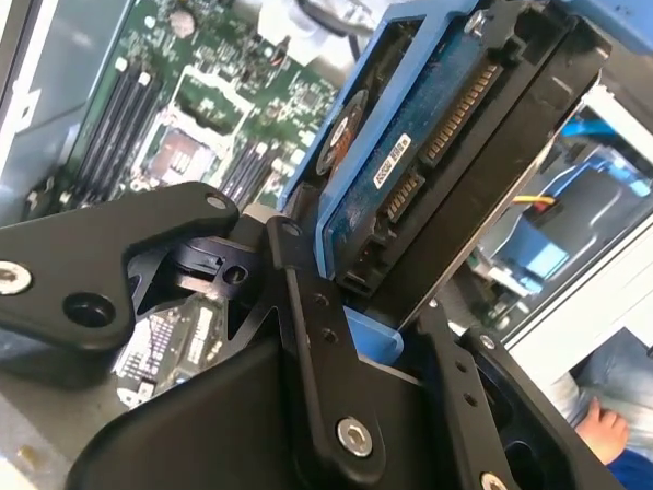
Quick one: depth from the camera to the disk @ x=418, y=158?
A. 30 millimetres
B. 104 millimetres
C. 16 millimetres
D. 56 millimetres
B.
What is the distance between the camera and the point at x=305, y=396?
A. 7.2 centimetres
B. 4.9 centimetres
A.
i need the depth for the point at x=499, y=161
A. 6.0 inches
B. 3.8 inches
B.
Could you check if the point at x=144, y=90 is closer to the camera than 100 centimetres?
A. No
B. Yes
B.
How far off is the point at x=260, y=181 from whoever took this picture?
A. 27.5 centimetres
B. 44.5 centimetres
B.
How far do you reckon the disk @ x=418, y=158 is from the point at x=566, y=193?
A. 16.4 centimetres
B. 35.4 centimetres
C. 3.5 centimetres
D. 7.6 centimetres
B.
